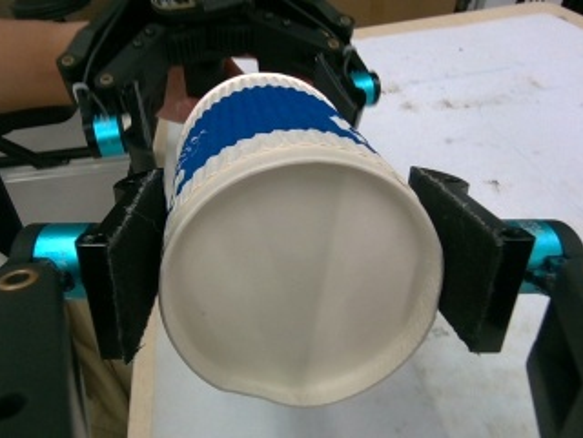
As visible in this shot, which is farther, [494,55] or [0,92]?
[494,55]

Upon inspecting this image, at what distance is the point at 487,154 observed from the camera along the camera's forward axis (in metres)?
0.345

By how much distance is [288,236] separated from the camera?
7.9 cm

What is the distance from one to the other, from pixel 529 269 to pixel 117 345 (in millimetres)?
81

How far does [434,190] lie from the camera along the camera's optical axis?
0.318 feet

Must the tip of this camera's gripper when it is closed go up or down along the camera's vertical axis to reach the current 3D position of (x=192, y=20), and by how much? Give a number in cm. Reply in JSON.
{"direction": "up", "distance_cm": 9.7}

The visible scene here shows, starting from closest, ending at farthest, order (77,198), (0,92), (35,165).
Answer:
(0,92) → (77,198) → (35,165)

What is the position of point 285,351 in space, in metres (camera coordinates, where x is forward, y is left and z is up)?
(0.088, 0.002, -0.029)

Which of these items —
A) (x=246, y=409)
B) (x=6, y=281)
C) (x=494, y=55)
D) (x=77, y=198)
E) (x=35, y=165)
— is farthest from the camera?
(x=35, y=165)

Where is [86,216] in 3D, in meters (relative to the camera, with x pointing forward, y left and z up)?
(1.273, 0.690, 0.009)

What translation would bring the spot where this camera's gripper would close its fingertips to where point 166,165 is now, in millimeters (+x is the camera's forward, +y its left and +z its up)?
(243, 113, 56)

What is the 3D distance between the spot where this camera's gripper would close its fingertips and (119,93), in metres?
0.090

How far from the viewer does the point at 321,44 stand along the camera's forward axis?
6.68 inches

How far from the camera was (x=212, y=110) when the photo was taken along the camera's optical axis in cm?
11.3

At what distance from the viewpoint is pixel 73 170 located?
4.776ft

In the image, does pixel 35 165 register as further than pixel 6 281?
Yes

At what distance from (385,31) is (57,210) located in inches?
48.09

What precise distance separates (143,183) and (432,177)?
7.0cm

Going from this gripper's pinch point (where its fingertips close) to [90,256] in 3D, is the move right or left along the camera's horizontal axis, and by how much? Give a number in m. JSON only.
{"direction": "left", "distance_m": 0.035}

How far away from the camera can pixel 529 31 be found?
51.7cm

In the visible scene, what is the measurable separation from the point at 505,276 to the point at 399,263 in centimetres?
1.9

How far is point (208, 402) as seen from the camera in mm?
205

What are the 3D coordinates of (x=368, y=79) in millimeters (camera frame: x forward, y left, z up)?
(164, -31, 57)

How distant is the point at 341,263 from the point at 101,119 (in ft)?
0.370

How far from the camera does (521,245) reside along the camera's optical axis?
0.075 metres

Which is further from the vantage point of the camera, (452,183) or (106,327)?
(452,183)
